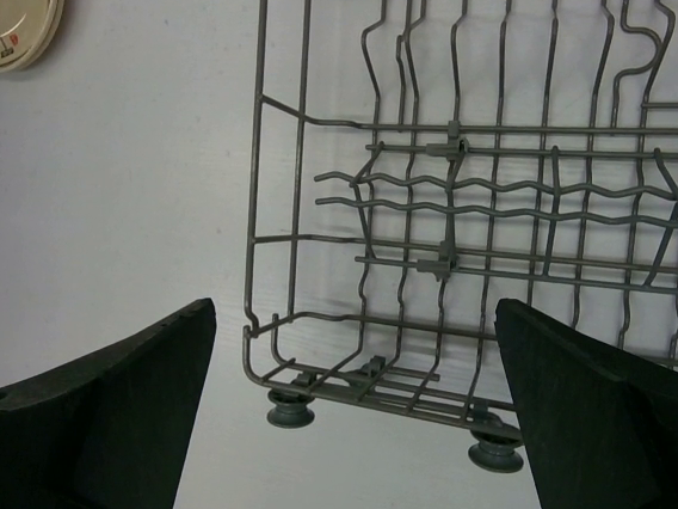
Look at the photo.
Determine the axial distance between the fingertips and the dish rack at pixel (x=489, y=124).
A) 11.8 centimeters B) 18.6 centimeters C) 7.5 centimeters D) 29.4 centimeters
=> B)
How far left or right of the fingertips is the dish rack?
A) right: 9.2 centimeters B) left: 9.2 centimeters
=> A)
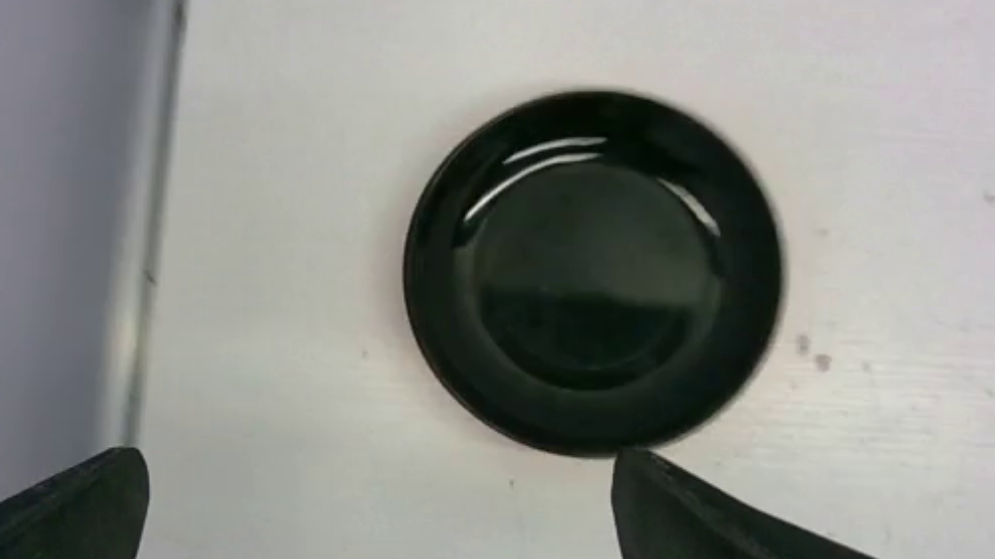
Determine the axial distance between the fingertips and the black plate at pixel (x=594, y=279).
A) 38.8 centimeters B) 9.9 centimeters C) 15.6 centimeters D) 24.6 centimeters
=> C)
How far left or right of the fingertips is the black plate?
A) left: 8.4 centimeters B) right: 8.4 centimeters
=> B)
